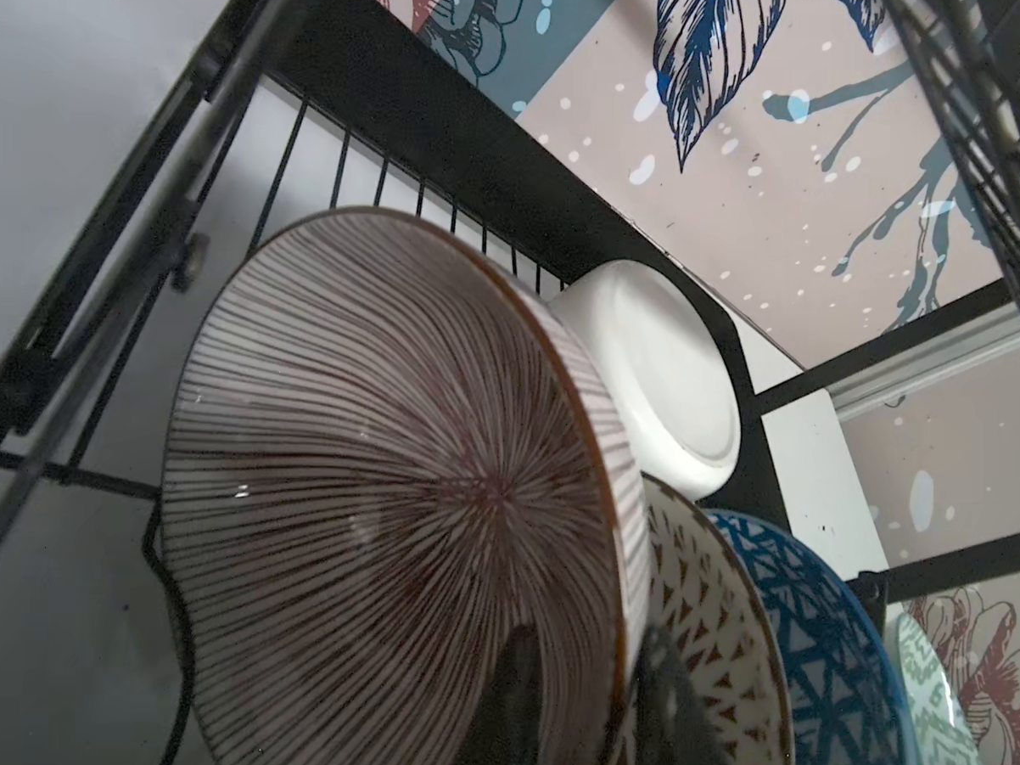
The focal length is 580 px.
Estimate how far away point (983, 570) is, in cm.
22.0
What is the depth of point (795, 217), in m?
0.557
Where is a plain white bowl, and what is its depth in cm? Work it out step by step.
Pixel: (645, 336)
Opposite edges: (598, 267), (722, 483)
Size in pixels = sqrt((722 - 598)^2 + (483 - 267)^2) = 249 px
Physical size: about 9.7 cm
Depth = focal length * physical size / size in pixels = 580 * 9.7 / 249 = 22.6 cm
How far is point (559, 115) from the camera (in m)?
0.445
